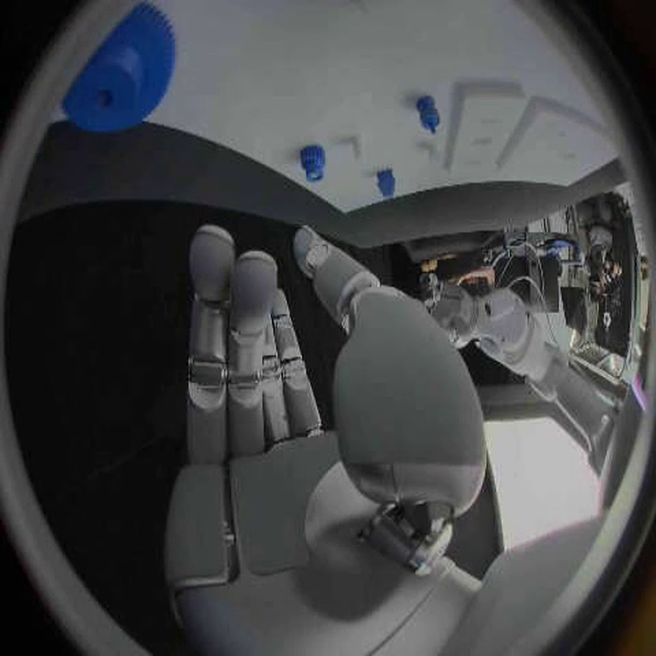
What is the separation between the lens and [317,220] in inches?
13.22

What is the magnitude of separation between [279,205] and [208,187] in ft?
0.36

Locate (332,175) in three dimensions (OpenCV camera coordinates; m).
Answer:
(0.011, -0.133, 0.176)

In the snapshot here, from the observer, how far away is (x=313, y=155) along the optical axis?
0.13 metres

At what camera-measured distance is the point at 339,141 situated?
12.5 cm

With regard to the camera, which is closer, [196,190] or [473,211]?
[196,190]

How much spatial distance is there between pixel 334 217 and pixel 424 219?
0.746 feet

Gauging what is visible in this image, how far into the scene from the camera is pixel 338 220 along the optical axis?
1.145 ft

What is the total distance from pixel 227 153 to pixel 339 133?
0.315 ft

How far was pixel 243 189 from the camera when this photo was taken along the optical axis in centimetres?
18.0

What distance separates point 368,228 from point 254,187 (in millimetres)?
324

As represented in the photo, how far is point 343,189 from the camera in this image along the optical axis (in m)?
0.21

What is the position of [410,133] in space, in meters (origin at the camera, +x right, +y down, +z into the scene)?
(0.074, -0.131, 0.113)

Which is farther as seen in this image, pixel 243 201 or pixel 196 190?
pixel 243 201

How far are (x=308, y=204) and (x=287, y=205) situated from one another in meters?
0.03

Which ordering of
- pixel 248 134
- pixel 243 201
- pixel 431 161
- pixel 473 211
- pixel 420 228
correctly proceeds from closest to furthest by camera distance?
1. pixel 248 134
2. pixel 431 161
3. pixel 243 201
4. pixel 473 211
5. pixel 420 228

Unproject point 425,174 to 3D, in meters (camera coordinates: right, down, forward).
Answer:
(0.125, -0.149, 0.175)

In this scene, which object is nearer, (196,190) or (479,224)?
(196,190)

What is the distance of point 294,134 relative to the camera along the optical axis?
0.363 ft

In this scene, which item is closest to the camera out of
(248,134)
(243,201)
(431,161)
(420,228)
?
(248,134)

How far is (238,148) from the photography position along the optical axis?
10.9cm

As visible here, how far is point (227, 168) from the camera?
0.14 meters

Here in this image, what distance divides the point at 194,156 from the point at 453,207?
1.383 ft
